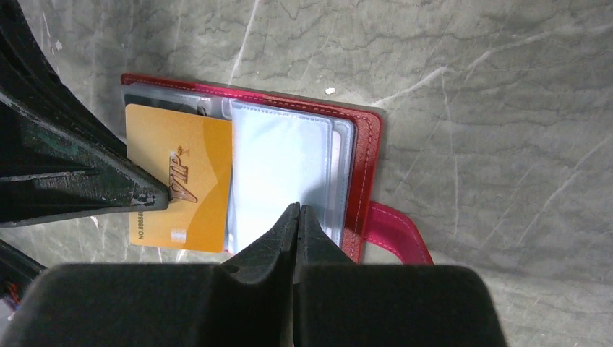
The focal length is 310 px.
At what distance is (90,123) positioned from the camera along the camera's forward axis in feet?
0.520

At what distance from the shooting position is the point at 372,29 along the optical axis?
12.1 centimetres

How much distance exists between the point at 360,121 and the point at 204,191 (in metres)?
0.094

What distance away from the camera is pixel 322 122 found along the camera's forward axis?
137mm

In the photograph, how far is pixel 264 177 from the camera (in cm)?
15.9

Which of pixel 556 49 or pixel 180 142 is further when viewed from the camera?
pixel 180 142

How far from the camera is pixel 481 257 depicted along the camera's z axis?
132 millimetres

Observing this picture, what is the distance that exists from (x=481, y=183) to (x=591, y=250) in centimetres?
4.4

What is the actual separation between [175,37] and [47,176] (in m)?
0.092

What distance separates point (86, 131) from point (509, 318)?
0.703ft

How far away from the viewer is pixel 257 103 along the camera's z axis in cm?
15.3

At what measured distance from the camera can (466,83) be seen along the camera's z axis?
11.3cm

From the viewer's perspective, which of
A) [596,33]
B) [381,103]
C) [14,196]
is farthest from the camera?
[14,196]

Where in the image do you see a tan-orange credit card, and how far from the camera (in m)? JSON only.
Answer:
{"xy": [181, 170], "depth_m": 0.168}

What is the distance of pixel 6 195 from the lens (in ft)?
0.485

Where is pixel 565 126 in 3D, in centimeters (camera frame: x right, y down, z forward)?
(8.5, -1.5, 10.4)

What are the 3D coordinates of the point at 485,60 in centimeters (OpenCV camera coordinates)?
(6.0, -3.9, 10.8)

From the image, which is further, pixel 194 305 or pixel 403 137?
pixel 403 137
